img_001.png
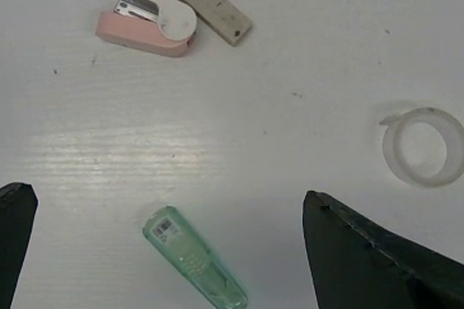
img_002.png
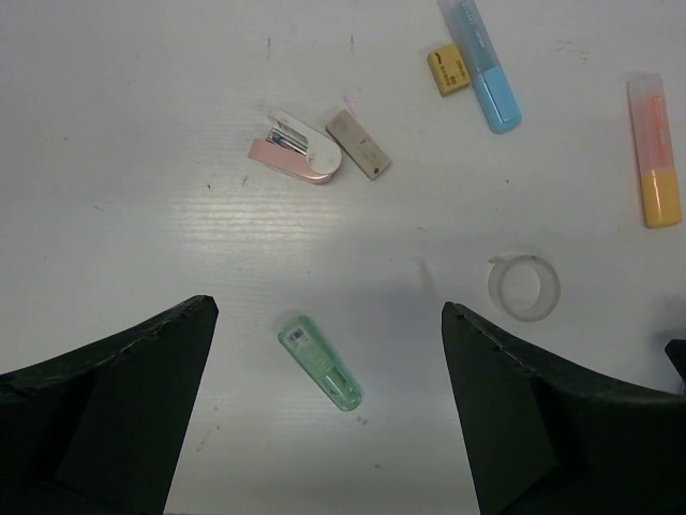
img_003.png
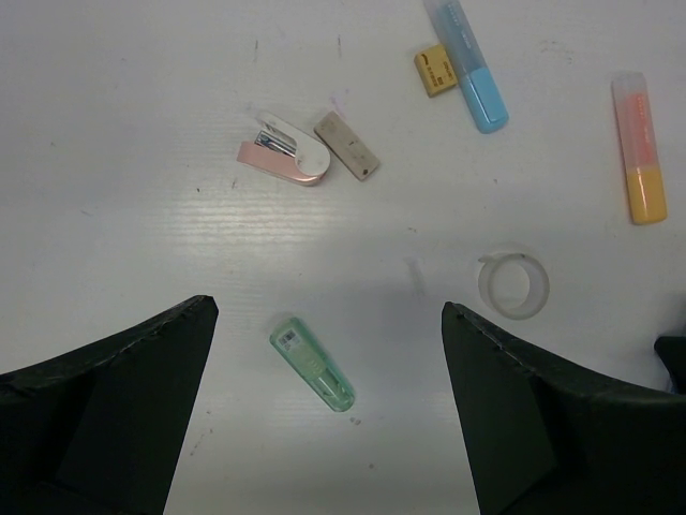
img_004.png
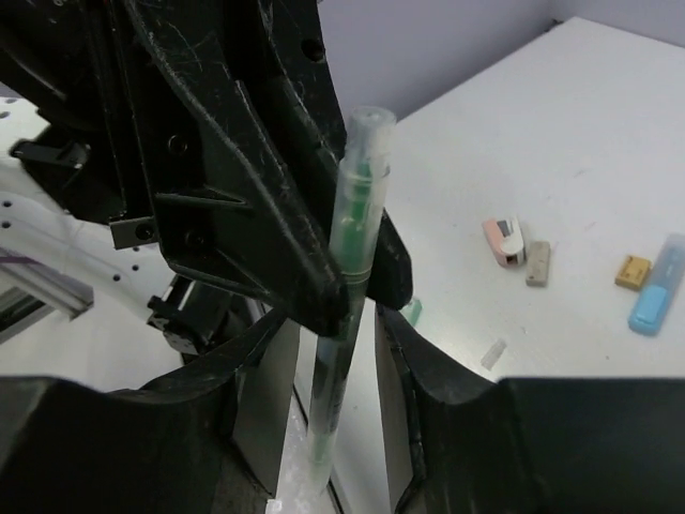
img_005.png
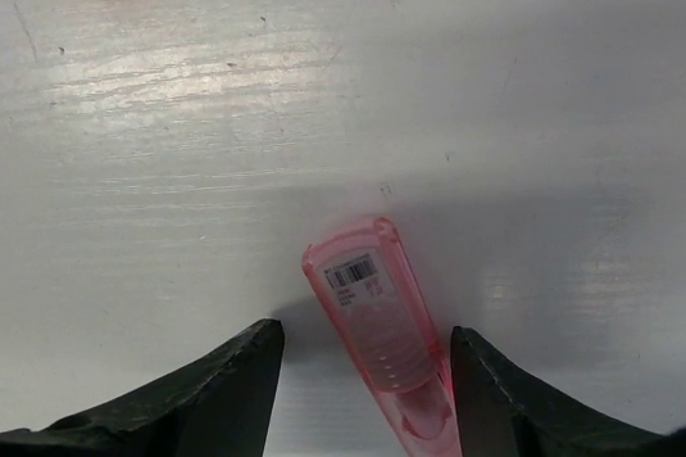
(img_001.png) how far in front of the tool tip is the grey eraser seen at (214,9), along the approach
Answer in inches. Approx. 8.0 in
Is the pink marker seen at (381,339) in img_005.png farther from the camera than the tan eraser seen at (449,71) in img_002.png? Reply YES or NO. NO
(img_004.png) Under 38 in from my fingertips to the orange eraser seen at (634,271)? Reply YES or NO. YES
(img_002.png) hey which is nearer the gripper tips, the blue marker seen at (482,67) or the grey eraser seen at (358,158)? The grey eraser
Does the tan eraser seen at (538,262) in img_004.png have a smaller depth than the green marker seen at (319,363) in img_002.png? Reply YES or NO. NO
